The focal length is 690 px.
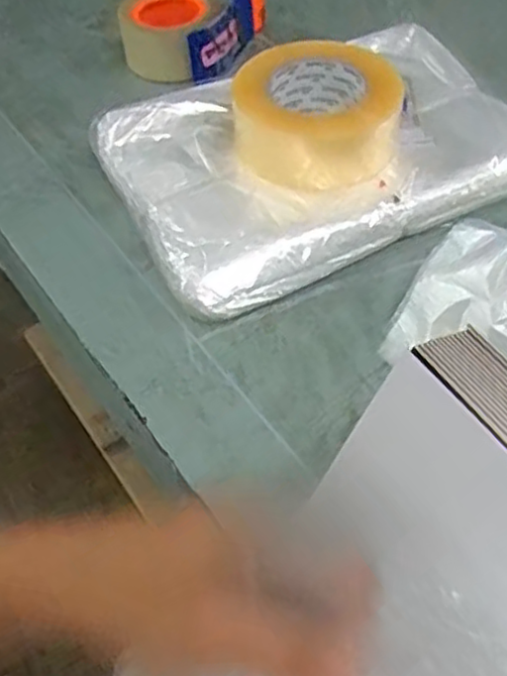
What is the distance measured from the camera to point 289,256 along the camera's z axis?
510 mm

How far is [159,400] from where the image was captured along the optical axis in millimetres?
470

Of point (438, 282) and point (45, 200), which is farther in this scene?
point (45, 200)

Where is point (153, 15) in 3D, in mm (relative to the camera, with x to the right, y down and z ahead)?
(-104, -337, 723)

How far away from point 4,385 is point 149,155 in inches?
48.29

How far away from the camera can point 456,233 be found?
460 mm

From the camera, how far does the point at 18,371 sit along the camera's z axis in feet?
5.465

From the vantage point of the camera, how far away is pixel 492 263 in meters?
0.442

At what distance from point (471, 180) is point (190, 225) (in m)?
0.230

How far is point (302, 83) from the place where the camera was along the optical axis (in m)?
0.589

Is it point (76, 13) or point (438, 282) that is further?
point (76, 13)

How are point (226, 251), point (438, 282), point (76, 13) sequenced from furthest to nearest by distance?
point (76, 13) > point (226, 251) > point (438, 282)

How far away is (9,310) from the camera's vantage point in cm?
168.7

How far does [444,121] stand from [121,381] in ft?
1.162

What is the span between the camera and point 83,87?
0.729m

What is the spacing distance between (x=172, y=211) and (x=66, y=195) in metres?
0.118

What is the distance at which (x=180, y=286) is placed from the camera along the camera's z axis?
0.496 metres

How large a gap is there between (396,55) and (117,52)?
0.303 m

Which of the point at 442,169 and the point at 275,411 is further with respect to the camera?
the point at 442,169

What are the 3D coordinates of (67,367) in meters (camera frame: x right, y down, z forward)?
(-0.329, 0.052, 1.243)

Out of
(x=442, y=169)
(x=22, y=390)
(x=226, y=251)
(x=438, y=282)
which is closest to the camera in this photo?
(x=438, y=282)

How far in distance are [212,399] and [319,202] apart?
0.179 m

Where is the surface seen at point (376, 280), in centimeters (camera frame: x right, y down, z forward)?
(9.5, -4.5, 52.6)
